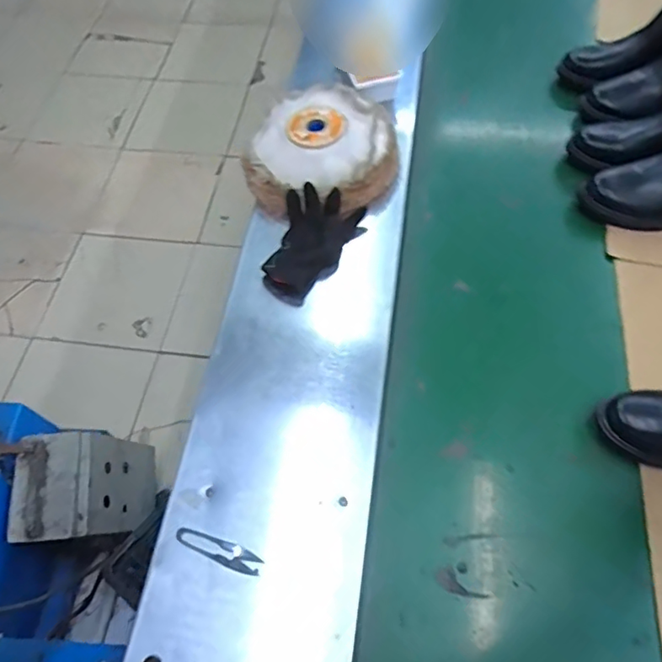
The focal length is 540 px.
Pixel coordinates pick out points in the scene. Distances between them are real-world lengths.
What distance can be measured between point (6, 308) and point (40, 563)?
841mm

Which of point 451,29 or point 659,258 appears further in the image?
point 451,29

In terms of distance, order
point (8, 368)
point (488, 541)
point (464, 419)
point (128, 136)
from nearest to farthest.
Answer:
1. point (488, 541)
2. point (464, 419)
3. point (8, 368)
4. point (128, 136)

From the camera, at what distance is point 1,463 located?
108.7cm

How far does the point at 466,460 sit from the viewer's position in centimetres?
65.7

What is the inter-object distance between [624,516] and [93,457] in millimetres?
945

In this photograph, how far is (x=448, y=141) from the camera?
0.901m

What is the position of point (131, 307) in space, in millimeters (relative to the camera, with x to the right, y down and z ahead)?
(-614, -71, 1662)

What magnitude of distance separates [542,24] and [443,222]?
20.96 inches

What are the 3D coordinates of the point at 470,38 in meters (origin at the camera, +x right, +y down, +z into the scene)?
(0.262, -0.550, 1.014)

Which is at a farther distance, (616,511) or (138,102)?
(138,102)

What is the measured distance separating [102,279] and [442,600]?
1.510m

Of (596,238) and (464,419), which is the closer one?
(464,419)

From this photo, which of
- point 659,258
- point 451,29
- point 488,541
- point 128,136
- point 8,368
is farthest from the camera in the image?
point 128,136

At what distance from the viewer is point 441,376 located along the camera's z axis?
706mm

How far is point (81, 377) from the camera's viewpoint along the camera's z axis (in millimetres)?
1553

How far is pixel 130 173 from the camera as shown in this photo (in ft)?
6.203

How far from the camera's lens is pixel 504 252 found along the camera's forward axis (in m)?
0.807

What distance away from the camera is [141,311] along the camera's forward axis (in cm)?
164.9

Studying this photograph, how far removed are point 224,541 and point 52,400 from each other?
44.35 inches

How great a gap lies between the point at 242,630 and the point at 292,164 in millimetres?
607

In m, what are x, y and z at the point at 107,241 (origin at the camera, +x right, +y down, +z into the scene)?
(-0.742, -0.297, 1.789)

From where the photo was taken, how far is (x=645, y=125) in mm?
779
